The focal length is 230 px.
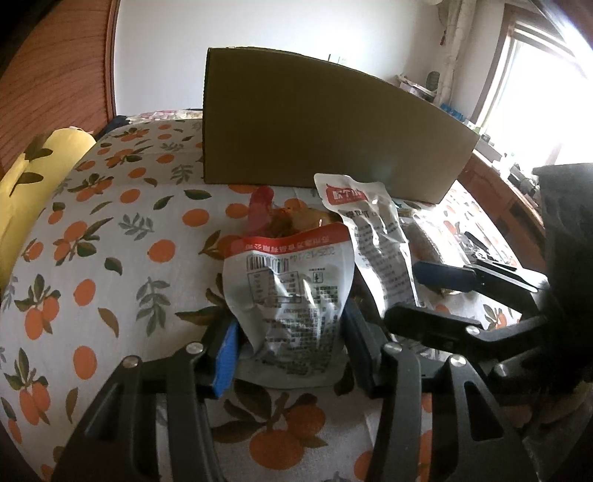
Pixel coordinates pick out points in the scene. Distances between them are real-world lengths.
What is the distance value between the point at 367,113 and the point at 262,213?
0.12 metres

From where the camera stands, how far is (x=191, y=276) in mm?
131

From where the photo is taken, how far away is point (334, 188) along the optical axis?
15.8 cm

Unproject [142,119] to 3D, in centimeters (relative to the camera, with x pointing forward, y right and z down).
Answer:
(76.7, -71.4, -59.3)

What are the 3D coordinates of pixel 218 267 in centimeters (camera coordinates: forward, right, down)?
(14.1, -4.9, 1.4)

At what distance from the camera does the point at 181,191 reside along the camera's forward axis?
18.1cm

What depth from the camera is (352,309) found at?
0.10 meters

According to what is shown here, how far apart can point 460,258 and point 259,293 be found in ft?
0.62

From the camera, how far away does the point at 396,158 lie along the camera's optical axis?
0.20 metres

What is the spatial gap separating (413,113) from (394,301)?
166 mm

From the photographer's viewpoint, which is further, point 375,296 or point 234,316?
point 375,296

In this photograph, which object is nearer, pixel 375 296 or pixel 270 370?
pixel 270 370

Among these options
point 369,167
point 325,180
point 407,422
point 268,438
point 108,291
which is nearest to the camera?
point 407,422

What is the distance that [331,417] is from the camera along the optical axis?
0.307ft

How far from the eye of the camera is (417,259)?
187mm

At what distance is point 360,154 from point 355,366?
0.586 ft

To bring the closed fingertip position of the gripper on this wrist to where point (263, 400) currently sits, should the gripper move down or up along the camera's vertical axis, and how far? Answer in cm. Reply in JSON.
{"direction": "down", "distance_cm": 4.3}

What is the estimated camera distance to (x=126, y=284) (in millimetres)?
114

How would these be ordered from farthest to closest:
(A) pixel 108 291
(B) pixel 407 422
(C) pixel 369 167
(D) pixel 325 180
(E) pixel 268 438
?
(C) pixel 369 167 > (D) pixel 325 180 > (A) pixel 108 291 > (E) pixel 268 438 > (B) pixel 407 422

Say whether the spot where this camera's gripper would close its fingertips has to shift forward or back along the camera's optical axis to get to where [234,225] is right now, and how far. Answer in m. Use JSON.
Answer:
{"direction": "forward", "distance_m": 0.038}

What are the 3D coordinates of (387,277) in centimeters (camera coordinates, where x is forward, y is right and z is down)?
(13.1, 5.7, 1.9)

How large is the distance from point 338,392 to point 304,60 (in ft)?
0.69

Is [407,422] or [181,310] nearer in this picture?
[407,422]

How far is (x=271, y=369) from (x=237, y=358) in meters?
0.02

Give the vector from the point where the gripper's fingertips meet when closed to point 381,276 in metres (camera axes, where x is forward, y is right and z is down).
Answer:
(0.000, 0.054, -0.016)

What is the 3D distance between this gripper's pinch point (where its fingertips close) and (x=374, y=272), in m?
0.05

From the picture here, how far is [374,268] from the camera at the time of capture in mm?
133
